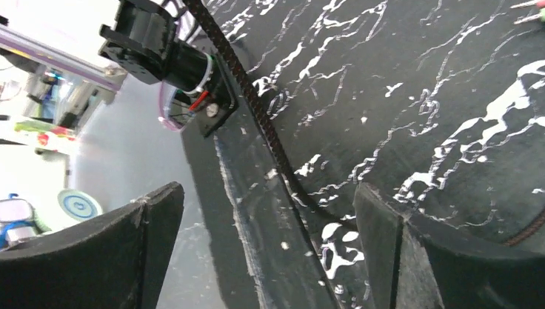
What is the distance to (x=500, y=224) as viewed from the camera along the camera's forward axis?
0.19 metres

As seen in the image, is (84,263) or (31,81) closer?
(84,263)

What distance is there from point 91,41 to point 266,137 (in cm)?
22.2

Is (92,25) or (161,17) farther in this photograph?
(161,17)

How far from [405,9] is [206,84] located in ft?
0.89

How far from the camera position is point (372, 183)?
0.26 meters

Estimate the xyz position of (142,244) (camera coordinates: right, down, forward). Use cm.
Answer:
(-3.9, 2.7, 9.9)

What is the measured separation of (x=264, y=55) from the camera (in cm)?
40.0

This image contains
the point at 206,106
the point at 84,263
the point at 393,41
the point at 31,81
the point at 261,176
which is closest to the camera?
the point at 84,263

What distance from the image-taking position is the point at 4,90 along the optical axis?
111.5 cm

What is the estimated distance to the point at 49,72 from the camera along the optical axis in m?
1.12

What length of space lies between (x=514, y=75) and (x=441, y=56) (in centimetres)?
5.4

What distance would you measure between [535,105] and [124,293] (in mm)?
243

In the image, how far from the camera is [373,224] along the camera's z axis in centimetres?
10.9

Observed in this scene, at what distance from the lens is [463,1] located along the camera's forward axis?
0.806 ft

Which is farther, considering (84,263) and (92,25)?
(92,25)

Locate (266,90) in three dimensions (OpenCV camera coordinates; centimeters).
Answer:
(-0.6, -7.6, 37.9)

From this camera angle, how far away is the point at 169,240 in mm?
123

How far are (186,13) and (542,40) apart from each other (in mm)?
539

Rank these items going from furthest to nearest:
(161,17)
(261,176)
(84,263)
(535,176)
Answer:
(161,17)
(261,176)
(535,176)
(84,263)

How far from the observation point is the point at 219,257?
0.35 metres

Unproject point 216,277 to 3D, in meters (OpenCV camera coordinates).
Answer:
(-0.060, 0.132, 0.347)

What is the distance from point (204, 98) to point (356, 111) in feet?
0.80
